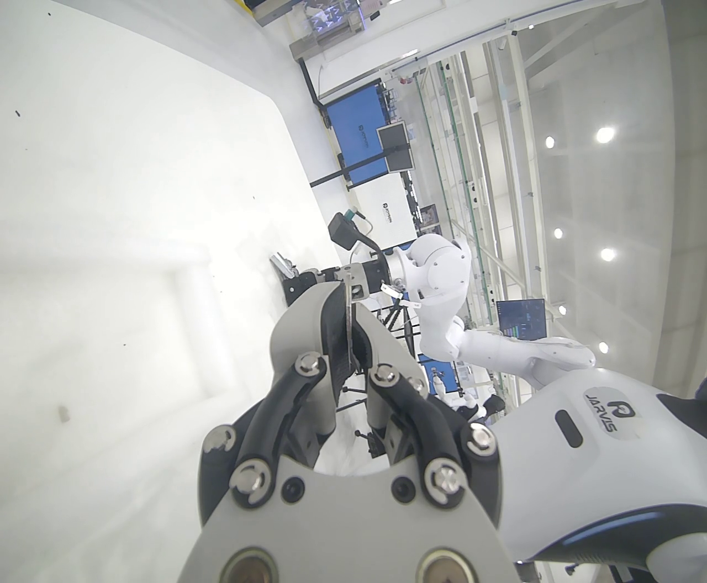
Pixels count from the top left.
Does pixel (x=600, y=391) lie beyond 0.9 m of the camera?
No.

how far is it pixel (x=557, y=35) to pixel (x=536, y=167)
Around 1.88 m.

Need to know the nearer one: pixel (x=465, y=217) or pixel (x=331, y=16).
Pixel (x=331, y=16).

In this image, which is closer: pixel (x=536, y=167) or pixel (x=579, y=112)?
Pixel (x=579, y=112).

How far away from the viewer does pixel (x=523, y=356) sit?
Around 0.60 m.

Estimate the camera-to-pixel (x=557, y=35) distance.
Around 3.40 m.

